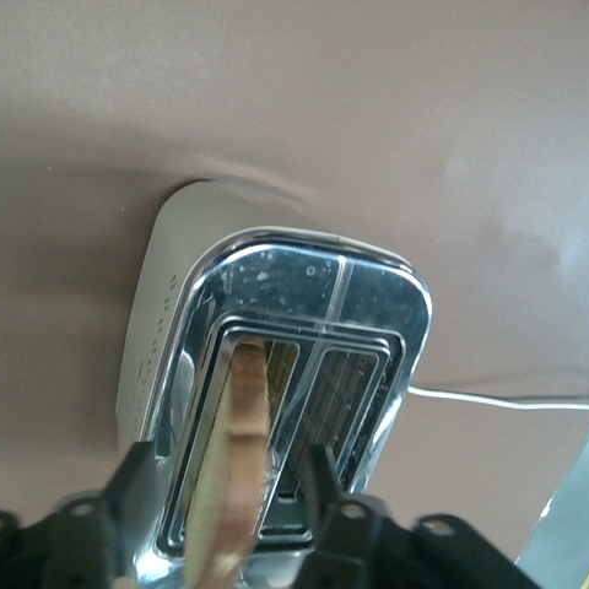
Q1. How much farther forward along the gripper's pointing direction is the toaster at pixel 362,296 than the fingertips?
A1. 10.1 centimeters

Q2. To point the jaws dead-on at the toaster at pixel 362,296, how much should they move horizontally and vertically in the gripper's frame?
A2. Right: 6.4 centimeters and up: 4.8 centimeters

